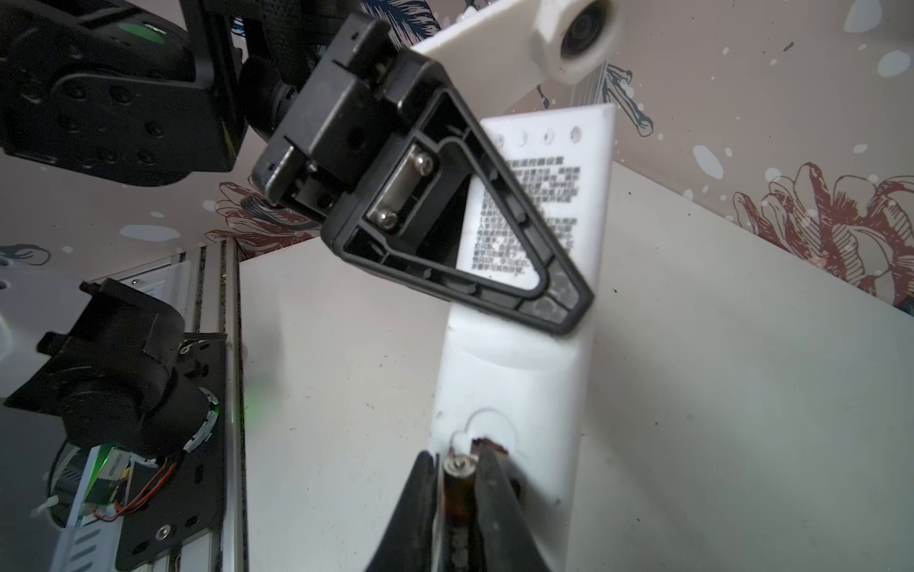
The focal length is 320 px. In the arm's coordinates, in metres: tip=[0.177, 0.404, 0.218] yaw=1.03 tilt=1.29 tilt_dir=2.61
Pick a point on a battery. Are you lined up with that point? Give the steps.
Battery: pixel (457, 487)
Going straight down, the gripper lands at: (452, 464)
Error right in the image ~ 0.002 m
Error up in the image ~ -0.009 m
Image right, in the arm's axes = (cos(yaw), sin(yaw)) = (cos(1.03), sin(1.03)) = (0.515, 0.857)
Image up, in the arm's axes = (-sin(yaw), cos(yaw)) = (-0.857, 0.515)
Move = error right * image right + error up * image up = 0.002 * (0.515, 0.857) + (-0.009) * (-0.857, 0.515) = (0.009, -0.003) m
Goal = tip + move = (0.177, 0.404) + (0.009, -0.003) = (0.186, 0.401) m
Length of the move = sqrt(0.009**2 + (-0.003)**2) = 0.009 m
Lined up (within 0.02 m)? 0.009 < 0.02, so yes
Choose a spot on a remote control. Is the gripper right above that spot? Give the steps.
Remote control: pixel (539, 377)
Going straight down, the gripper lands at: (452, 464)
Error right in the image ~ 0.027 m
Error up in the image ~ 0.016 m
Image right, in the arm's axes = (cos(yaw), sin(yaw)) = (cos(1.03), sin(1.03)) = (0.515, 0.857)
Image up, in the arm's axes = (-sin(yaw), cos(yaw)) = (-0.857, 0.515)
Move = error right * image right + error up * image up = 0.027 * (0.515, 0.857) + 0.016 * (-0.857, 0.515) = (0.000, 0.031) m
Goal = tip + move = (0.177, 0.404) + (0.000, 0.031) = (0.177, 0.435) m
Length of the move = sqrt(0.000**2 + 0.031**2) = 0.031 m
Lined up (within 0.02 m)? 0.031 >= 0.02, so no
